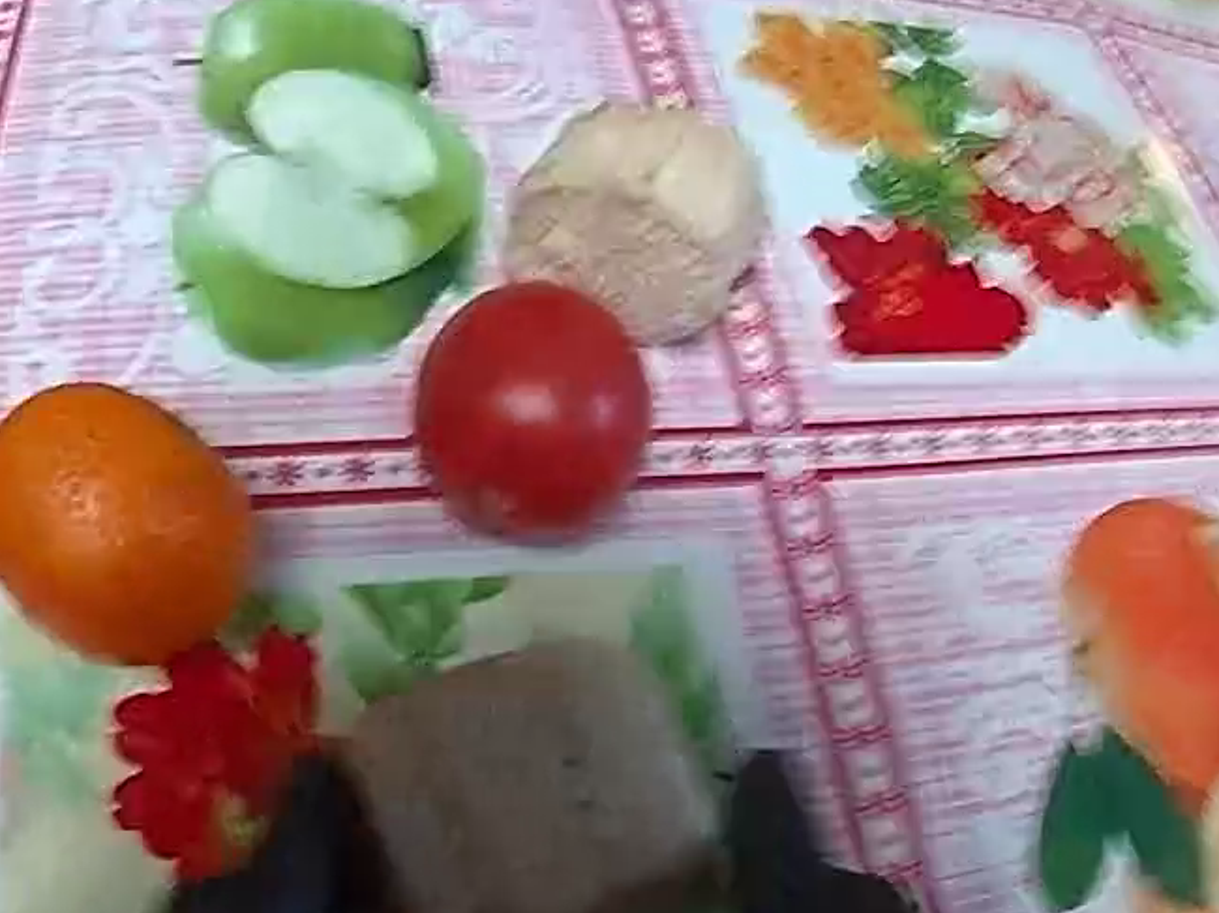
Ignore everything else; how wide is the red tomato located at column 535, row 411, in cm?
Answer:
3 cm
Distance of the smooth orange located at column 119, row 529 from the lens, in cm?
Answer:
11 cm
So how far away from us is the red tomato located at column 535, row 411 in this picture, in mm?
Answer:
134 mm
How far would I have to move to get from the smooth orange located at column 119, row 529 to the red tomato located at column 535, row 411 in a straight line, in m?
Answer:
0.05 m
